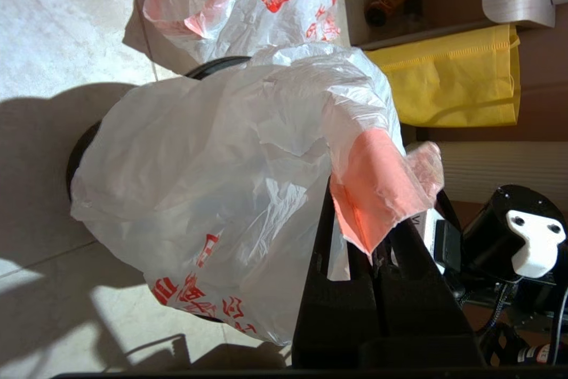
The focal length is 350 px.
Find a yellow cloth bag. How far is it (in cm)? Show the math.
Location: (452, 72)
Endpoints: (440, 37), (458, 127)
Apparent size = sqrt((458 - 440)^2 + (127 - 37)^2) = 92 px
True size: about 18.6 cm
Depth = focal length * true size / apparent size = 350 * 18.6 / 92 = 70.8 cm
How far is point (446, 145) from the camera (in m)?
0.842
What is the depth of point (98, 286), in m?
0.491
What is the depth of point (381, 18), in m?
0.833
